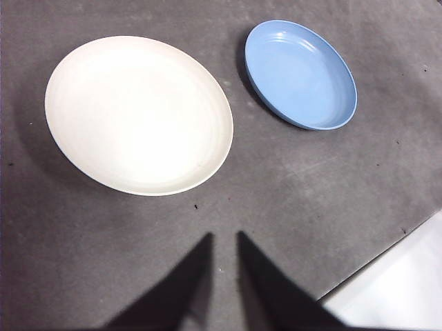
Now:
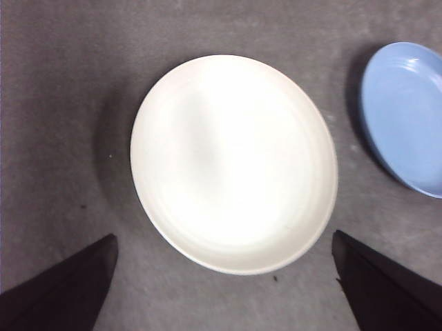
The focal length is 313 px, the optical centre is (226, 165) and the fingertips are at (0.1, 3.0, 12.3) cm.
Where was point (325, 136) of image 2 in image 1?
[222, 95]
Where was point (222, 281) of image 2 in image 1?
[146, 212]
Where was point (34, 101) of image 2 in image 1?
out of view
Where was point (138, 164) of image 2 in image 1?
[56, 125]
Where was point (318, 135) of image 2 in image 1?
[216, 95]
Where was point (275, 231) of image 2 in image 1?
[189, 168]
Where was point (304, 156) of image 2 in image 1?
[206, 112]
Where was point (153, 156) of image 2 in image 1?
[69, 118]
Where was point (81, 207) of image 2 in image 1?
[9, 164]
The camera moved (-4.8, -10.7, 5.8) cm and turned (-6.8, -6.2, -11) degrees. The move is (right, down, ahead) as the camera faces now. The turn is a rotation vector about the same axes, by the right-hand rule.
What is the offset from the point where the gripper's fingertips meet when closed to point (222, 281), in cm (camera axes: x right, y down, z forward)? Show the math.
In image 1: (146, 212)
Lens distortion: small
With the camera's turn undone = (146, 212) rotated by (6.8, 6.2, 11) degrees = (178, 162)
Shift in y = 162 - 281 = -119 px
Pixels from centre = 162 - 165 = -3 px
Depth = (focal length * move down - pixels from centre * move ahead) / shift = (313 * (-10.7) - (-3) * 5.8) / (-119) = (-3349.1 - (-17.4)) / (-119) = -3331.7 / (-119) = 28.0 cm
Right of the camera = (x - centre x) * depth / focal length = (222 - 226) * 28.0 / 313 = -0.4 cm
Down from the camera = (y - centre y) * depth / focal length = (281 - 165) * 28.0 / 313 = 10.4 cm
Offset = (right, down, depth) - fingertips = (-0.4, 10.4, 28.0) - (0.1, 3.0, 12.3) = (-0.5, 7.4, 15.7) cm
Would closing now pinch that exact spot? no
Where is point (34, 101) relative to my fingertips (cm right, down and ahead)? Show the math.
In image 1: out of view, so can't triangulate
Estimated depth ≈ 26.2 cm
Right of the camera = (x - centre x) * depth / focal length = (34 - 226) * 26.2 / 313 = -16.1 cm
Down from the camera = (y - centre y) * depth / focal length = (101 - 165) * 26.2 / 313 = -5.4 cm
Offset = (right, down, depth) - fingertips = (-16.1, -5.4, 26.2) - (0.1, 3.0, 12.3) = (-16.2, -8.4, 13.9) cm
Would closing now pinch that exact spot? no
